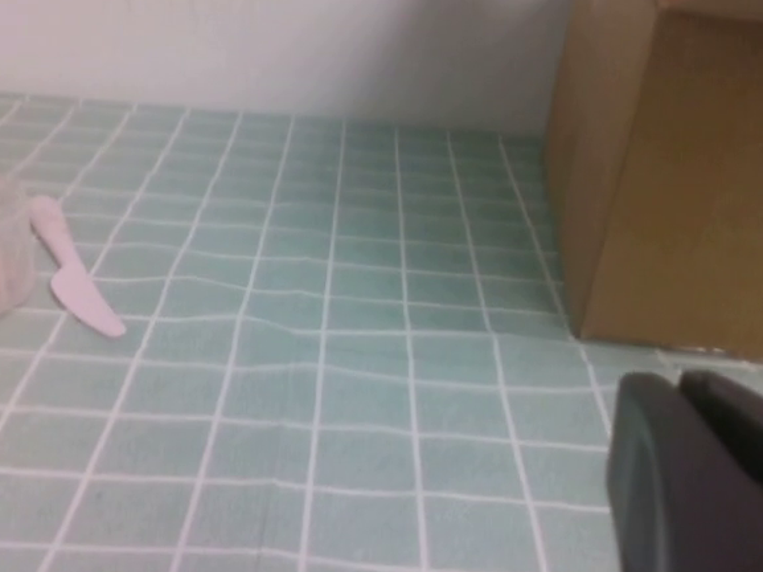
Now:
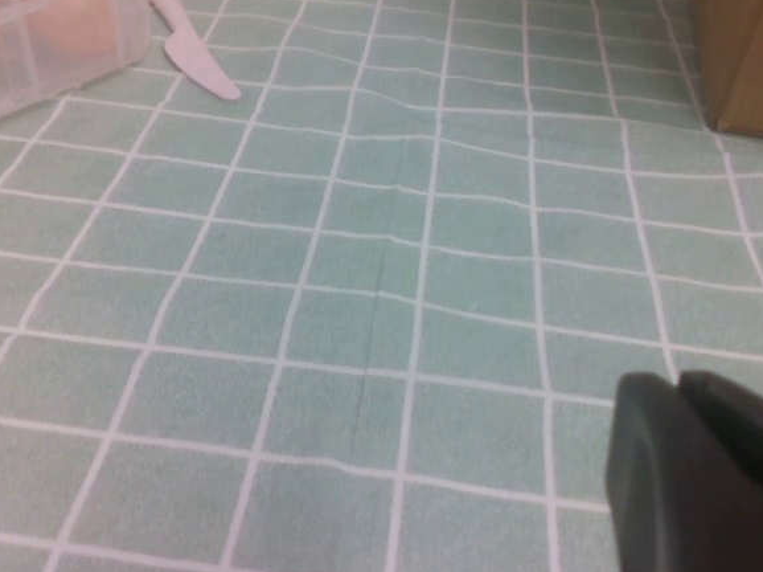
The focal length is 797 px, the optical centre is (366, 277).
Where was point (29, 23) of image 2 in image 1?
out of view
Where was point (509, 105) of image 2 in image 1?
[390, 324]
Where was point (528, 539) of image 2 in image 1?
out of view
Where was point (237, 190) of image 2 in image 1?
[118, 439]
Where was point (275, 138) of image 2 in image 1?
[160, 376]
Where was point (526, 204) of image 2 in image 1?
[408, 430]
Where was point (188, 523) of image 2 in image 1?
out of view
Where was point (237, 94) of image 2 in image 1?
[122, 331]
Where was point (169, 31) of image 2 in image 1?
[57, 266]
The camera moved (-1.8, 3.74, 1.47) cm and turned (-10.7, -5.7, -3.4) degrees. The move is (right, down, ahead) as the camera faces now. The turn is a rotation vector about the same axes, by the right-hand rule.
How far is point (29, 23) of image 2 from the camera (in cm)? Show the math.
In image 1: out of view, so can't triangulate
Depth ≈ 36.9 cm
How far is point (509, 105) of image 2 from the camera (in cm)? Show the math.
In image 1: (390, 324)
Lens distortion: small
Corrected for the turn = (390, 324) rotated by (10.7, 5.7, 3.4) degrees = (472, 178)
Shift in y = 178 - 105 = 73 px
Pixels from centre = 178 - 277 = -99 px
Depth = (focal length * move down - pixels from centre * move ahead) / shift = (797 * 3.74 - (-99) * 1.47) / 73 = (2980.78 - (-145.53)) / 73 = 3126.31 / 73 = 42.8 cm
